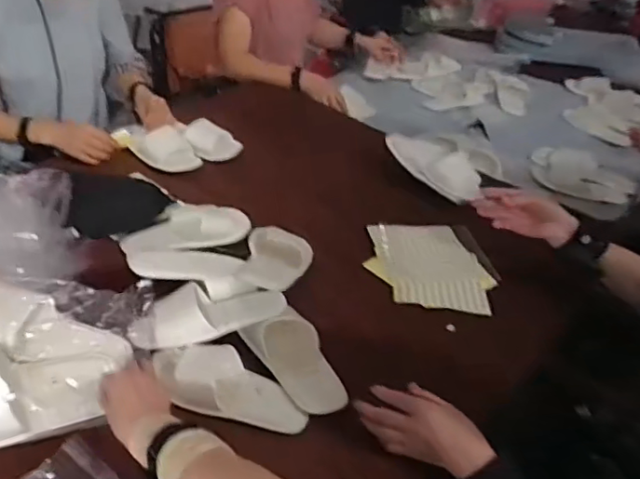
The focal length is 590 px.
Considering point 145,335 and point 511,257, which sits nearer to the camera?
point 145,335

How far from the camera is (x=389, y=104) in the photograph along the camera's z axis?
183.0cm

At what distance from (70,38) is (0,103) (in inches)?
8.17

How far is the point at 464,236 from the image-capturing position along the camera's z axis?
121.3cm

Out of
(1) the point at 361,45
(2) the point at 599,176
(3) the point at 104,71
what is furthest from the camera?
(1) the point at 361,45

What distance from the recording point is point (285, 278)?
92.2cm

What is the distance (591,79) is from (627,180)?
658mm

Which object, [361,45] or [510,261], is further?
[361,45]

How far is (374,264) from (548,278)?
0.328 m

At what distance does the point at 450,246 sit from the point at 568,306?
0.777 ft

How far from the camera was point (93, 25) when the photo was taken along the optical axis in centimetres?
129.0

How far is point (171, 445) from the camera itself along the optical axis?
532 millimetres

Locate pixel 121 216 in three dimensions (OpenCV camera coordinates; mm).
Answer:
(-350, -41, 999)

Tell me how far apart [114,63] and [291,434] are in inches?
41.19

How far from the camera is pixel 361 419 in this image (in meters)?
0.751

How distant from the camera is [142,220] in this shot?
3.377 ft

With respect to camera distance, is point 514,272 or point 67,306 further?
point 514,272

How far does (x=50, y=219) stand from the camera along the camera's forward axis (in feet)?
3.020

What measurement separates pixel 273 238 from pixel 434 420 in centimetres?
42.6

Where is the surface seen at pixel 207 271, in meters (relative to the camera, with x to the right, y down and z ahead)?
(-0.184, 0.052, 0.930)

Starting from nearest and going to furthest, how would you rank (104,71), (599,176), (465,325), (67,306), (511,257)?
1. (67,306)
2. (465,325)
3. (511,257)
4. (104,71)
5. (599,176)

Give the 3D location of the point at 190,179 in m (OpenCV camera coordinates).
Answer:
(-0.278, -0.126, 1.235)

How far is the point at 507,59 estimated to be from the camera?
2546 millimetres
